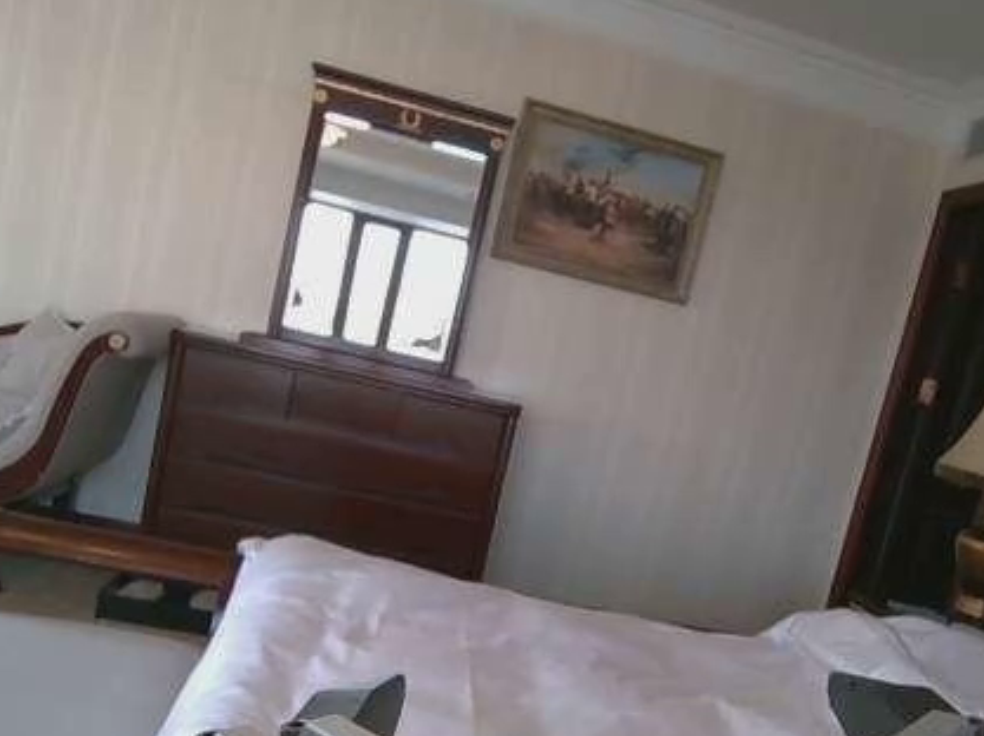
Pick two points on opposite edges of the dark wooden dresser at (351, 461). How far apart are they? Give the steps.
Physical size ≈ 114.2 cm
Edges: (158, 429), (500, 486)
Apparent size = sqrt((500 - 158)^2 + (486 - 429)^2) = 347 px
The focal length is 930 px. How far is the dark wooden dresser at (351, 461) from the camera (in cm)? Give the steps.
Depth = focal length * physical size / apparent size = 930 * 114.2 / 347 = 306.1 cm
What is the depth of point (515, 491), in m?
3.77
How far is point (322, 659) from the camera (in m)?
1.23
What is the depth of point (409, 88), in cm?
344.1
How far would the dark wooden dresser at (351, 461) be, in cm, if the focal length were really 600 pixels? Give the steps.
Depth = focal length * physical size / apparent size = 600 * 114.2 / 347 = 197.5 cm
